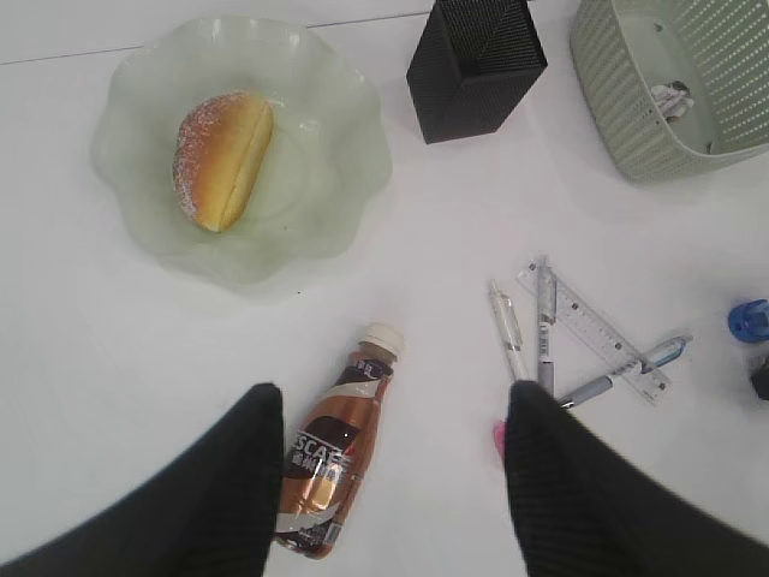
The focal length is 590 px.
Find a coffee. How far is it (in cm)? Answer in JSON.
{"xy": [335, 444], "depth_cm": 40.6}
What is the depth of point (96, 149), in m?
0.427
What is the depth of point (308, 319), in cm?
47.6
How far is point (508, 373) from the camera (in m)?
0.499
